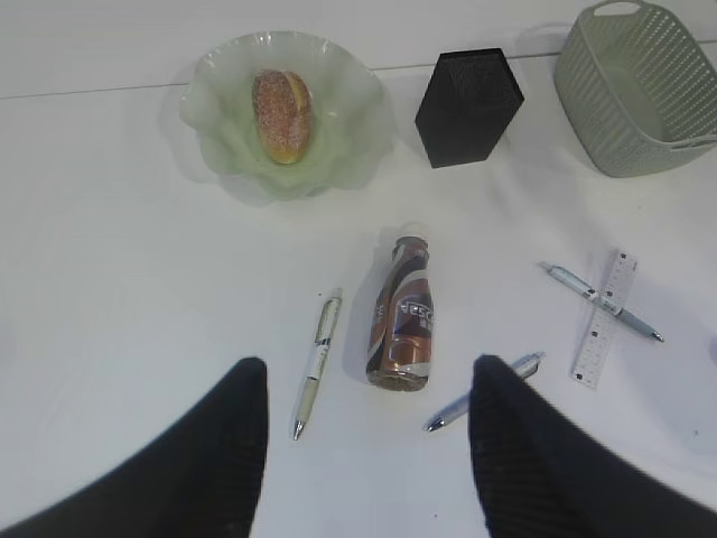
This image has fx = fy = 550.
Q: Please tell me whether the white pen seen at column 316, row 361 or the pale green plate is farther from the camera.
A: the pale green plate
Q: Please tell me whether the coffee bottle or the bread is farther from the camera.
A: the bread
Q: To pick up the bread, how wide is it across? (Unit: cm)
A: 5.8 cm
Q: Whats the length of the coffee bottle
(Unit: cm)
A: 15.0 cm
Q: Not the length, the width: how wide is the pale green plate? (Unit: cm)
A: 20.9 cm
